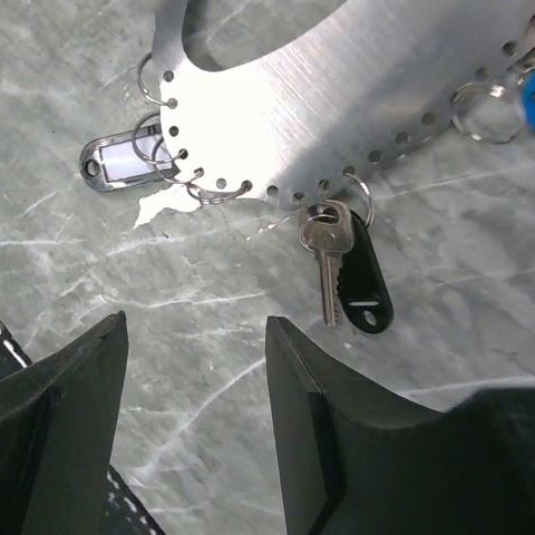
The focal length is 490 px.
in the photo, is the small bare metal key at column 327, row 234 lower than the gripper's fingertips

no

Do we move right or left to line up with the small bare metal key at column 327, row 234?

right

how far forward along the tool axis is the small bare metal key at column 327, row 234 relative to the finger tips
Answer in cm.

4.0 cm

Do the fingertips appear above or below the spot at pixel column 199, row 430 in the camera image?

above

